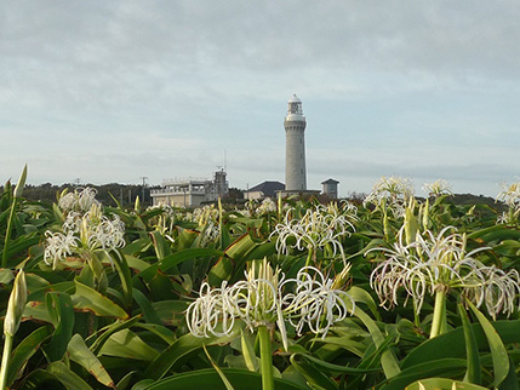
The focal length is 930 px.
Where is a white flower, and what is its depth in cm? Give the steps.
Pixel: (269, 303)
Endpoints: (187, 310), (350, 298)
Apparent size = sqrt((350 - 187)^2 + (310 - 298)^2) = 163 px
Physical size ≈ 22.3 cm
Distance from the camera = focal length * physical size / apparent size = 930 * 22.3 / 163 = 127.2 cm
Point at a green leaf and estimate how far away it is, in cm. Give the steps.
Pixel: (180, 353)
Endpoints: (146, 371), (232, 337)
Apparent size = sqrt((232 - 146)^2 + (371 - 337)^2) = 92 px
Physical size ≈ 14.6 cm
Distance from the camera = focal length * physical size / apparent size = 930 * 14.6 / 92 = 147.6 cm
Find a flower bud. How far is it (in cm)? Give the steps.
Pixel: (16, 305)
Endpoints: (9, 334), (22, 270)
Apparent size = sqrt((22 - 9)^2 + (334 - 270)^2) = 65 px
Physical size ≈ 9.3 cm
Distance from the camera = focal length * physical size / apparent size = 930 * 9.3 / 65 = 133.1 cm
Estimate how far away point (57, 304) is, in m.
1.539
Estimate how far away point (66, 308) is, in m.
1.552
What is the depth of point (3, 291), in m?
1.829
